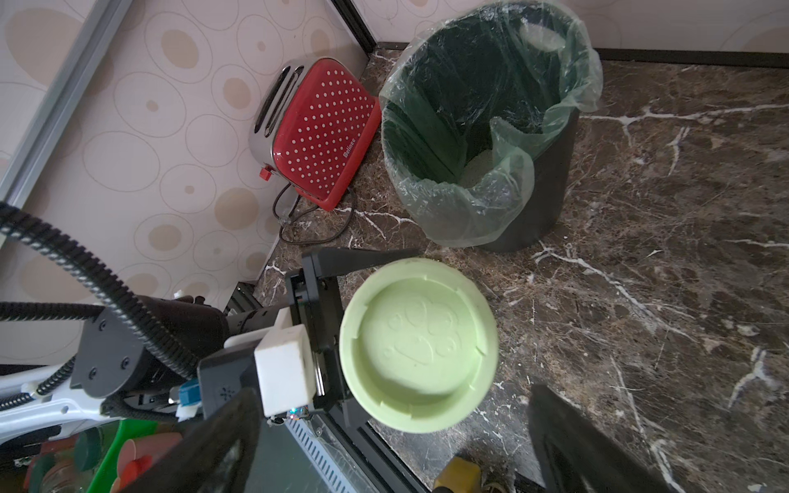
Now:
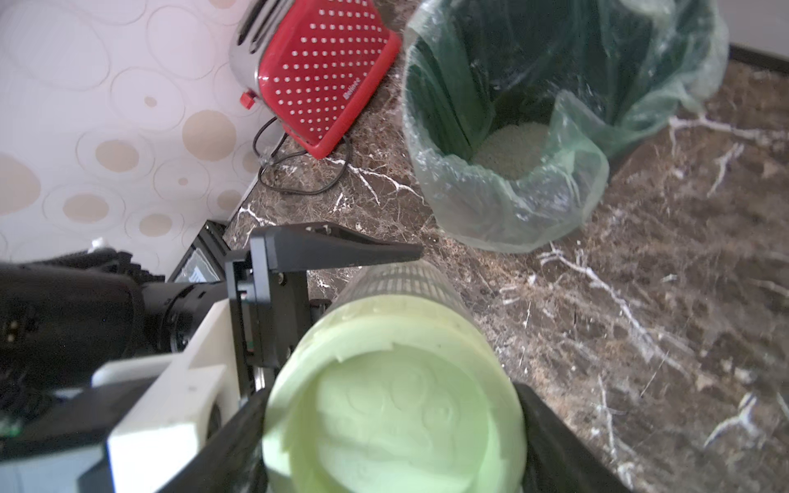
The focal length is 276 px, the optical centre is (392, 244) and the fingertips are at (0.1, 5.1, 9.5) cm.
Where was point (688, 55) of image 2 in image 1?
[578, 76]
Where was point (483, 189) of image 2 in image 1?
[449, 198]
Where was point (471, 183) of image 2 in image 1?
[440, 196]
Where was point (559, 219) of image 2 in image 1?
[507, 207]
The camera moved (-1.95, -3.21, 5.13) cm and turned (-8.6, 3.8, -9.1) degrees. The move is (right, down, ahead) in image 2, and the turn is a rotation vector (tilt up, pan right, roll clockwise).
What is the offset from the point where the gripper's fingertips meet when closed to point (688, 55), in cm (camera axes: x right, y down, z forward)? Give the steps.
Match in image 1: (578, 76)
Lens distortion: small
Without the rotation = (578, 76) rotated by (8.6, -3.8, 9.1) degrees = (598, 57)
Parallax in x = 598 - 688 = -90 px
Pixels from centre = 598 - 392 = 206 px
Depth = (focal length × move right - pixels from centre × move ahead) / parallax = (276 × (-1.95) - 206 × 5.13) / (-90) = (-538.2 - 1056.78) / (-90) = -1594.98 / (-90) = 17.7 cm
Right of the camera ≈ 19.1 cm
Down from the camera ≈ -11.3 cm
From the fingertips = (right, down, depth) - fingertips = (19.1, -11.3, 17.7) - (0.1, 5.1, 9.5) = (19.0, -16.4, 8.2) cm
Between the fingers? no
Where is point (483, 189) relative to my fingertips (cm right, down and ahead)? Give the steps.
Match in image 1: (449, 198)
Lens distortion: small
Without the rotation = (449, 198) rotated by (8.6, -3.8, 9.1) degrees = (442, 164)
Parallax in x = 442 - 483 = -41 px
Pixels from centre = 442 - 392 = 50 px
Depth = (focal length × move right - pixels from centre × move ahead) / parallax = (276 × (-1.95) - 50 × 5.13) / (-41) = (-538.2 - 256.5) / (-41) = -794.7 / (-41) = 19.4 cm
Right of the camera ≈ 6.4 cm
Down from the camera ≈ -3.6 cm
From the fingertips = (right, down, depth) - fingertips = (6.4, -3.6, 19.4) - (0.1, 5.1, 9.5) = (6.3, -8.7, 9.9) cm
Between the fingers? no
